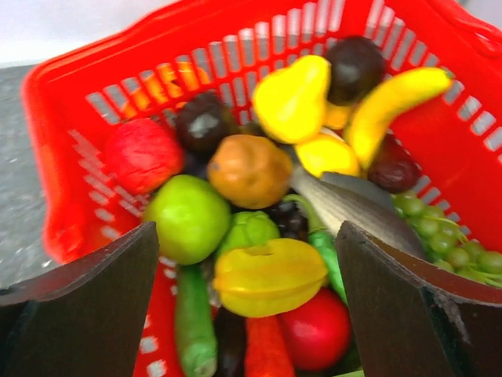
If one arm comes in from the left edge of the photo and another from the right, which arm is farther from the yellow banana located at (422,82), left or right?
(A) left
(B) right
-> A
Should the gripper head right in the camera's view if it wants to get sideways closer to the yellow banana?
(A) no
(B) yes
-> B
